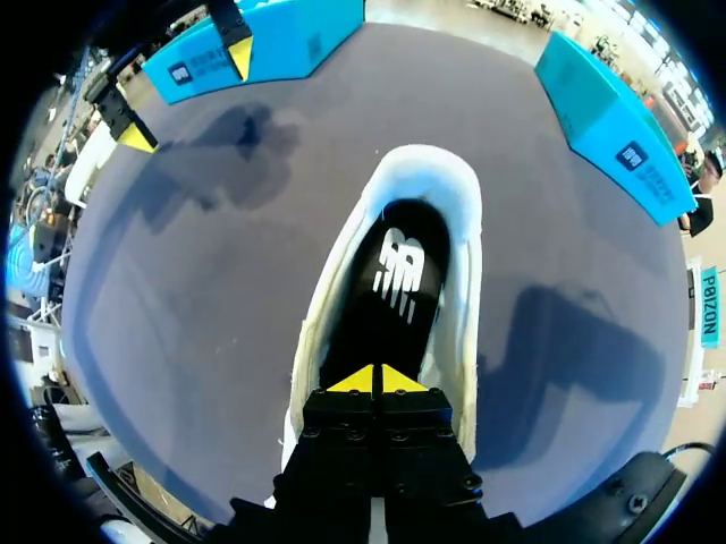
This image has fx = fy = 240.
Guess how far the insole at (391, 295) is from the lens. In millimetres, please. Approximately 130 mm.
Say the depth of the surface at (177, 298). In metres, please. 0.179 m from the camera.
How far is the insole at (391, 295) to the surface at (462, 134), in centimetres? About 21.6 cm, straight-line.
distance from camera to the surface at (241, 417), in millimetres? Maybe 160 mm.
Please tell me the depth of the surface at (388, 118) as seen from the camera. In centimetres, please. It's roughly 22.5 cm from the lens.
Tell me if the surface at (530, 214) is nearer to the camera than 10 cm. No
